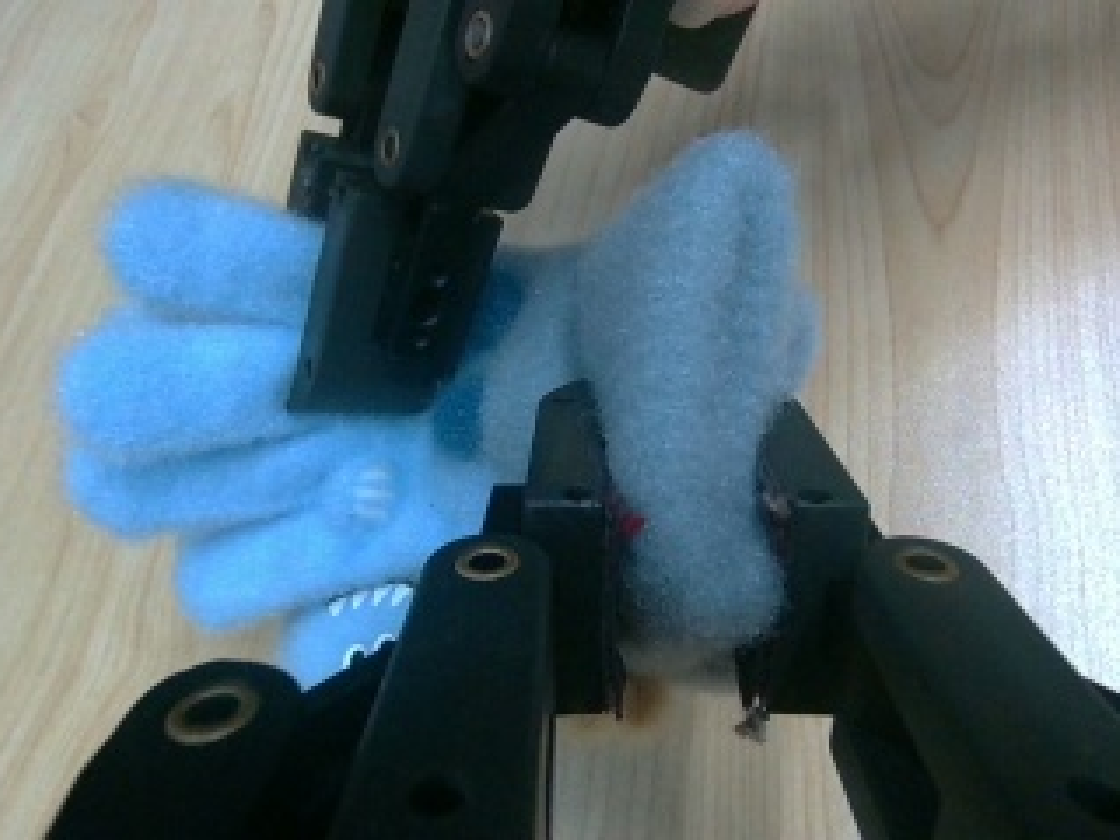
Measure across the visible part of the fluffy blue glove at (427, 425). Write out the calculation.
True size ≈ 8.8 cm
Opposite edges: (72, 454), (784, 397)
Size in pixels = √((784 − 72)² + (454 − 397)²) = 714 px
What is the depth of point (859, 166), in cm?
18.2
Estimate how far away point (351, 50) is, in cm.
10.0
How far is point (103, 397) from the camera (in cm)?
9.0
